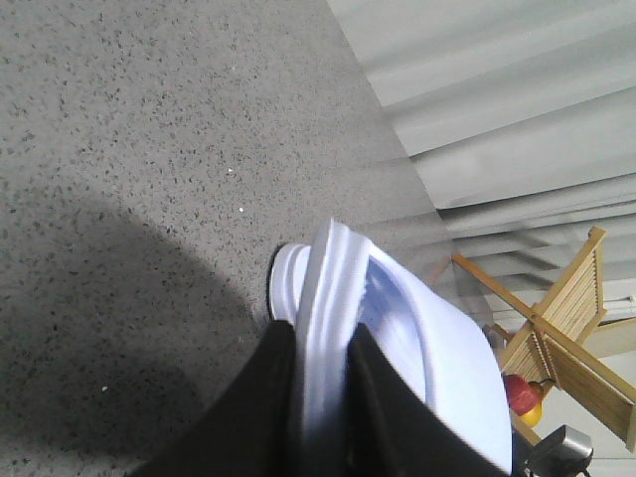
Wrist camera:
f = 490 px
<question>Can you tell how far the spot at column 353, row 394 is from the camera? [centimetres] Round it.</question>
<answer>~9 centimetres</answer>
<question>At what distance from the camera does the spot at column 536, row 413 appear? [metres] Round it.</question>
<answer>~0.90 metres</answer>
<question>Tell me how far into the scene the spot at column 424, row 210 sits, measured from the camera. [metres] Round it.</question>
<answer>~0.85 metres</answer>
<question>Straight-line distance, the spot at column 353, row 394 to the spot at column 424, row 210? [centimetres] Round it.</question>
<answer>~78 centimetres</answer>
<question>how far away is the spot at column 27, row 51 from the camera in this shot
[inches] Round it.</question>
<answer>~8 inches</answer>
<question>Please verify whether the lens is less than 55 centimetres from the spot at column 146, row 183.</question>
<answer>Yes</answer>
